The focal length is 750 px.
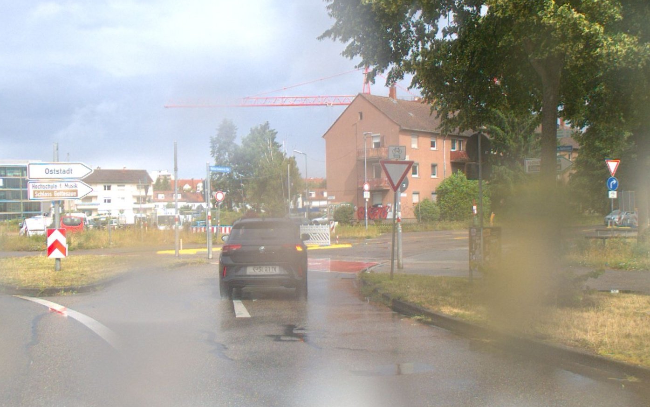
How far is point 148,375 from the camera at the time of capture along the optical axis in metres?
7.30

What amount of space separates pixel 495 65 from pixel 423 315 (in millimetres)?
5861

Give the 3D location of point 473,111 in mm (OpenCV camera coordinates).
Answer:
(2998, -1781, 15465)

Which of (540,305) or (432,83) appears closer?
(540,305)

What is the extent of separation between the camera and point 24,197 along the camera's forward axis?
19.9m

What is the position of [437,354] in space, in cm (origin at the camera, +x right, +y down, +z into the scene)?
(128, 164, 862)

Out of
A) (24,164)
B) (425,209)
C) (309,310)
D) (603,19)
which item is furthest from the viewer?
(425,209)

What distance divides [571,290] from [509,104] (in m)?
4.28

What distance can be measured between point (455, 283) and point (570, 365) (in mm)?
8445

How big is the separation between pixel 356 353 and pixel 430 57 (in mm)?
7305

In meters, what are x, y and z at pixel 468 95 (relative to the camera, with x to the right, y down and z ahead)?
(2.95, -2.10, 15.65)

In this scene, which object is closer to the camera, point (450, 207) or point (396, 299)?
point (396, 299)

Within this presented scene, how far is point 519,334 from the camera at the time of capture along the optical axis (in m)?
9.37

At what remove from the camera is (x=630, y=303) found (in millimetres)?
12135

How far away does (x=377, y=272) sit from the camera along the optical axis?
20463mm

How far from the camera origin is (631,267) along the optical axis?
19.5 metres

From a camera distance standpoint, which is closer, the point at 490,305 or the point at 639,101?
the point at 490,305

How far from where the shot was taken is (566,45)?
34.2 feet

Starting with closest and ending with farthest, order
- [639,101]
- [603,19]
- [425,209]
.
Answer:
[603,19]
[639,101]
[425,209]

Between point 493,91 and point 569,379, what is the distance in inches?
351

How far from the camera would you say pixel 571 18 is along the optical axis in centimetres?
926

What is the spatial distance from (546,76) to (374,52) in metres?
3.06

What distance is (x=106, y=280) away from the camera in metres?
17.6
